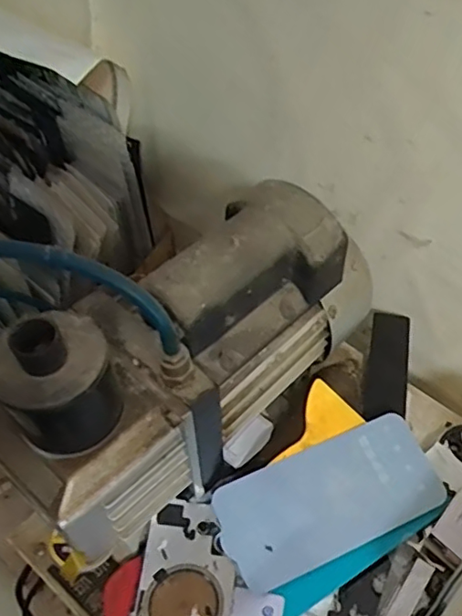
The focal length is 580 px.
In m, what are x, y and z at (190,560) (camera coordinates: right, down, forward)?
(-0.029, 0.178, 0.393)

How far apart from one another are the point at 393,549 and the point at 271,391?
0.463ft

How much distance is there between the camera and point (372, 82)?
1.468 feet

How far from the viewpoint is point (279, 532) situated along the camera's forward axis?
0.39 metres

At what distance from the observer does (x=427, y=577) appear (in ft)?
1.22

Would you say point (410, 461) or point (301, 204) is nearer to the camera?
point (301, 204)

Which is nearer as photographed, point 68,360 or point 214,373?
point 68,360

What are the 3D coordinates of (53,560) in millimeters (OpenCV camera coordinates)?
(-129, 184, 412)

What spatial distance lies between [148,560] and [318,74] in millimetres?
394

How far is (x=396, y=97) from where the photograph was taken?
437 mm

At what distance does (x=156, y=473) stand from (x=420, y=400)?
10.05 inches

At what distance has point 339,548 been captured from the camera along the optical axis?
382 mm

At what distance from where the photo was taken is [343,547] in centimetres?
38.3

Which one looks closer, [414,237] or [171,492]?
[171,492]

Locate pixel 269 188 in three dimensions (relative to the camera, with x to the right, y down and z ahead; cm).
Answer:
(2.6, -7.8, 39.1)

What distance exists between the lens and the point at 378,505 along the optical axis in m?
0.40

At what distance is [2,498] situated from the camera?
28.21 inches

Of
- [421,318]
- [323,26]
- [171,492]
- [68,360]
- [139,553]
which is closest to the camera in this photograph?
[68,360]

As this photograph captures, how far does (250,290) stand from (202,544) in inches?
7.37

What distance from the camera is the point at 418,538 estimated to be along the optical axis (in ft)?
1.30

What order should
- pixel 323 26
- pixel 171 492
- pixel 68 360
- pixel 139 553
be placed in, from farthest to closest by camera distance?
1. pixel 323 26
2. pixel 139 553
3. pixel 171 492
4. pixel 68 360

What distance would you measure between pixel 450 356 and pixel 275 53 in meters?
0.31

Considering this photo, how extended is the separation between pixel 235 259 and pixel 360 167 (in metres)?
0.20
